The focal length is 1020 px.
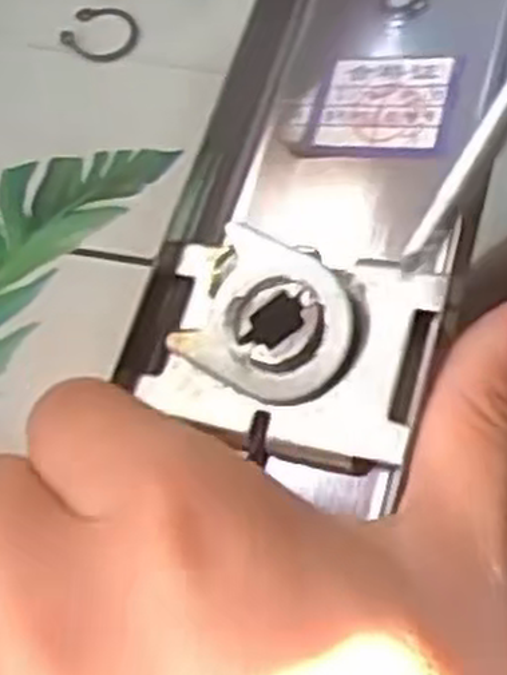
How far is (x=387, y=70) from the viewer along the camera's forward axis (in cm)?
20.1

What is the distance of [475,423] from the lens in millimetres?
158

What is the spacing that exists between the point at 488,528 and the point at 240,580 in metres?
0.039

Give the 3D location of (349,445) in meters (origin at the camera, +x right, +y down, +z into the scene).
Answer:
(0.016, 0.018, 0.172)

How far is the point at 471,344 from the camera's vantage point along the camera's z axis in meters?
0.163

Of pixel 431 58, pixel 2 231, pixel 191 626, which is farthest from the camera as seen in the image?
pixel 2 231

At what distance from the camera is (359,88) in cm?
20.2

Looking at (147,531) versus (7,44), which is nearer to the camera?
(147,531)

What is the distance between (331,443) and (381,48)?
0.084m

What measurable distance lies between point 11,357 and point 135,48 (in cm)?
8.6

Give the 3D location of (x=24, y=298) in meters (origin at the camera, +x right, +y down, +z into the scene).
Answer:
(-0.052, -0.009, 0.236)

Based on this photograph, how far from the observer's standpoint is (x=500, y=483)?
15.3 centimetres

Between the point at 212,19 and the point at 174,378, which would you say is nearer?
the point at 174,378

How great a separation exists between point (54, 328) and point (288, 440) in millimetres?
77

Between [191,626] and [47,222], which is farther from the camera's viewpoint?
[47,222]

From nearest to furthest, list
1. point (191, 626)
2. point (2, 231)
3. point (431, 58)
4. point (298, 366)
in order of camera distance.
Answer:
point (191, 626) < point (298, 366) < point (431, 58) < point (2, 231)

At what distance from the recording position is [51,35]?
0.262 meters

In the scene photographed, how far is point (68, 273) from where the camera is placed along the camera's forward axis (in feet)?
0.778

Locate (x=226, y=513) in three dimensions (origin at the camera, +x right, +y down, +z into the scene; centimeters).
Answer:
(-0.3, 2.3, 13.8)

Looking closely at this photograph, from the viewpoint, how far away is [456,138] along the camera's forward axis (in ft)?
0.613

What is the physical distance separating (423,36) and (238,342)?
2.96 inches

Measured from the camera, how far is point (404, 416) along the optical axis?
0.553ft

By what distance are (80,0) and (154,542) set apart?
17.6 cm
